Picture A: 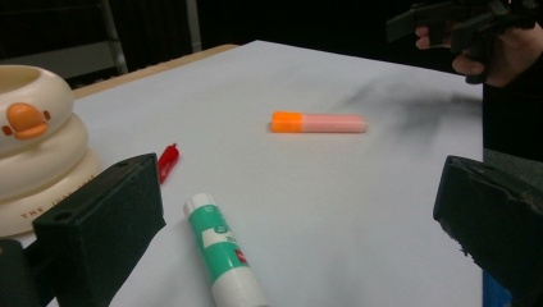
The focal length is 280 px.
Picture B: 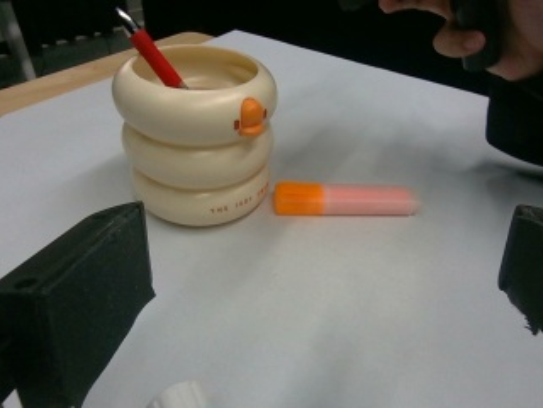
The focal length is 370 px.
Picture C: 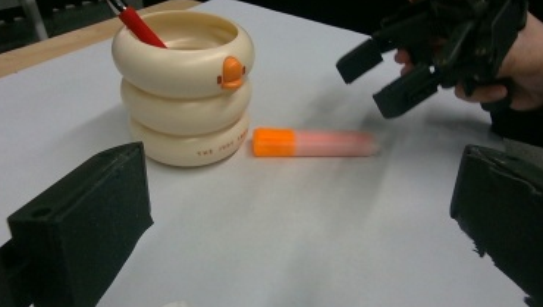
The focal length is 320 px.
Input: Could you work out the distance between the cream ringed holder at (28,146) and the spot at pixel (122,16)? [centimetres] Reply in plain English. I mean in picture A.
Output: I get 230.7 centimetres.
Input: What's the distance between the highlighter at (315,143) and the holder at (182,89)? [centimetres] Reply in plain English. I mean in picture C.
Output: That's roughly 12.8 centimetres.
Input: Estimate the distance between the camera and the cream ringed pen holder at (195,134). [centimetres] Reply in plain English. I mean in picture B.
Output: About 21.2 centimetres.
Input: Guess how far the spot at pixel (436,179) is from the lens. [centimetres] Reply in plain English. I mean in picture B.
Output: Around 33.8 centimetres.
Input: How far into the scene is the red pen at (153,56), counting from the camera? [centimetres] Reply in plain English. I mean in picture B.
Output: About 22.8 centimetres from the camera.
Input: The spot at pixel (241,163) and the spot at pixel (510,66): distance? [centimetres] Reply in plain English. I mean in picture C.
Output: About 22.9 centimetres apart.
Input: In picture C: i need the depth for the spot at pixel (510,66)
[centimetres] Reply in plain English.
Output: Around 24.9 centimetres.
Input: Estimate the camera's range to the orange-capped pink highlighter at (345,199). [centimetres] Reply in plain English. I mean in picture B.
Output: That's 28.1 centimetres.
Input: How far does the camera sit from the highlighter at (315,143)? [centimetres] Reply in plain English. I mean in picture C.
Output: 28.5 centimetres from the camera.
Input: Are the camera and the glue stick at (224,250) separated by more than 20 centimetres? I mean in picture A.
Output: no
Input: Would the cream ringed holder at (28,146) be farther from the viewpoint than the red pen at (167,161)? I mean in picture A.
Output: no
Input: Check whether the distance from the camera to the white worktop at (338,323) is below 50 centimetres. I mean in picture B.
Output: yes
